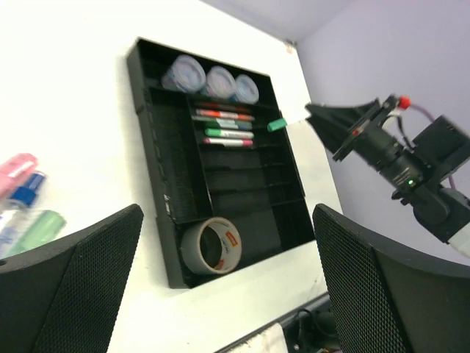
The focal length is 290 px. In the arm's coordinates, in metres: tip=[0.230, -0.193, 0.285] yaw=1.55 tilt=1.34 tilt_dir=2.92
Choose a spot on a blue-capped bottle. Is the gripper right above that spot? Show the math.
Blue-capped bottle: at (15, 207)
Going straight down, the gripper lands at: (80, 272)
Error right in the image ≈ -0.082 m
Error up in the image ≈ 0.058 m
Image right, in the arm's axes = (cos(yaw), sin(yaw)) = (cos(1.55), sin(1.55)) = (0.021, 1.000)
Image up, in the arm's axes = (-sin(yaw), cos(yaw)) = (-1.000, 0.021)
Move = error right · image right + error up · image up = -0.082 · (0.021, 1.000) + 0.058 · (-1.000, 0.021) = (-0.060, -0.081) m
Goal = tip + move = (0.230, -0.193) + (-0.060, -0.081) = (0.170, -0.274) m
Distance to move = √((-0.060)² + (-0.081)²) = 0.101 m
Lined up (within 0.02 m)? 0.101 ≥ 0.02, so no
